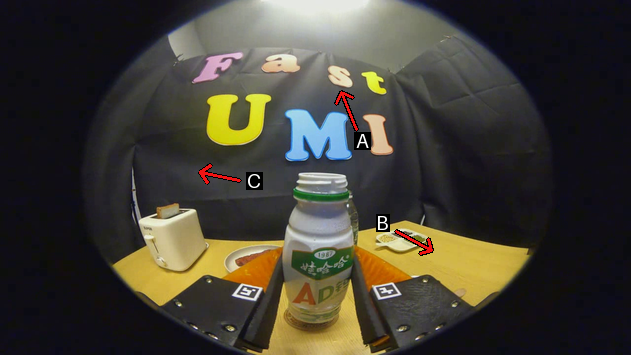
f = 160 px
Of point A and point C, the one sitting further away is point A.
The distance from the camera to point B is 33 cm.
